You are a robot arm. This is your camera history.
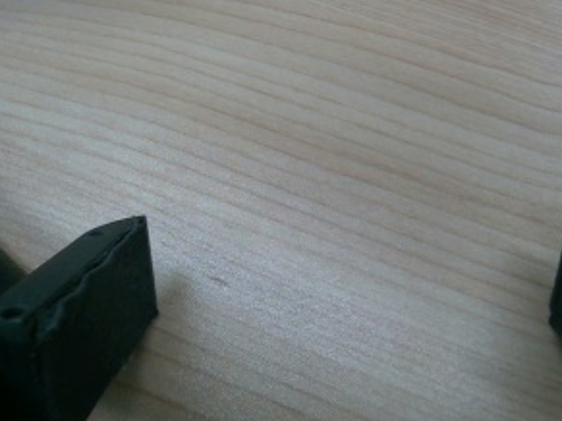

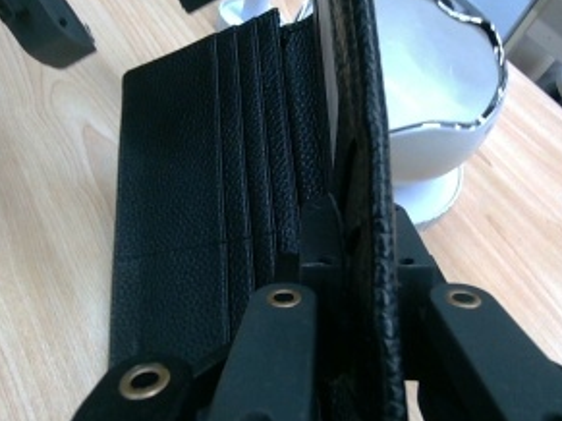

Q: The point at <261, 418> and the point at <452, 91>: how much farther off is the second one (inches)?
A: 7.9
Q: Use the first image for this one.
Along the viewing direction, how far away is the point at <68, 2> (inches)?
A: 5.9
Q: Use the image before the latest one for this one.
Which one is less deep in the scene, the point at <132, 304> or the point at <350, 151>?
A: point at <132, 304>
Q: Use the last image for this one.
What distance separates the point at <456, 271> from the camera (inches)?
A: 10.6
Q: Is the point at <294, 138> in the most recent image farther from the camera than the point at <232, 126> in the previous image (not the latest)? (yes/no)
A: Yes
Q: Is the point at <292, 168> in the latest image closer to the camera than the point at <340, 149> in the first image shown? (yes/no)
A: No
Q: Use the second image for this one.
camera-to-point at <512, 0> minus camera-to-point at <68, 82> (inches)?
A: 37.2
